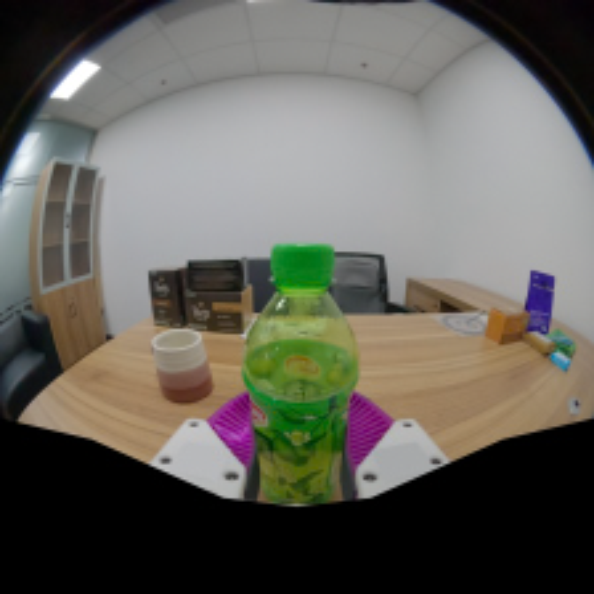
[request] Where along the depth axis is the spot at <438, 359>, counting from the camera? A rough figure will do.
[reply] About 377 millimetres.
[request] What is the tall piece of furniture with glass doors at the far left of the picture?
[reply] A wooden cabinet
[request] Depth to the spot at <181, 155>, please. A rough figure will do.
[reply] About 1441 millimetres.
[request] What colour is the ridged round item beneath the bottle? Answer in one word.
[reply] Purple
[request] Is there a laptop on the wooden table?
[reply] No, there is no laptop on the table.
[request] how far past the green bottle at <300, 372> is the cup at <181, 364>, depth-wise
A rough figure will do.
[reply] About 169 millimetres.
